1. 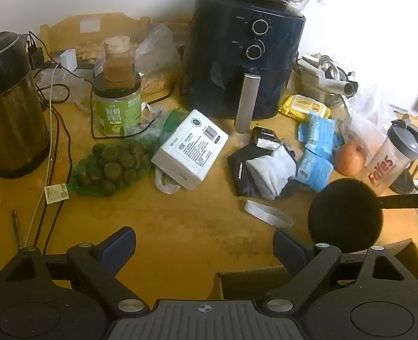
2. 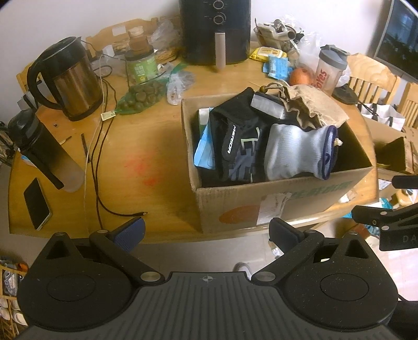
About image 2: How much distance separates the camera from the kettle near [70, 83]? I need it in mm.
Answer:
402
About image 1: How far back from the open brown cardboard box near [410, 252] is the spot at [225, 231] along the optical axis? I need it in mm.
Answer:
166
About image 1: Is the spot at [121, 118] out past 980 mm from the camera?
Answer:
No.
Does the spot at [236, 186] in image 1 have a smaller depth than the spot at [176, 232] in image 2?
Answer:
No.
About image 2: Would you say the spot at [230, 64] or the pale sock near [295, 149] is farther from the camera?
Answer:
spot at [230, 64]
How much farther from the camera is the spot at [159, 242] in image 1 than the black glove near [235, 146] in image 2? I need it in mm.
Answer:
147
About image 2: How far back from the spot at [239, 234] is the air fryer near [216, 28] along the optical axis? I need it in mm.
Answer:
149
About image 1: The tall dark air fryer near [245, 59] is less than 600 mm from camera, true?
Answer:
Yes.
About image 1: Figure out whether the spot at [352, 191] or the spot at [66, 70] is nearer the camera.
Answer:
spot at [352, 191]
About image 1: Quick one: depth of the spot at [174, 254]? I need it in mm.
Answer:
348
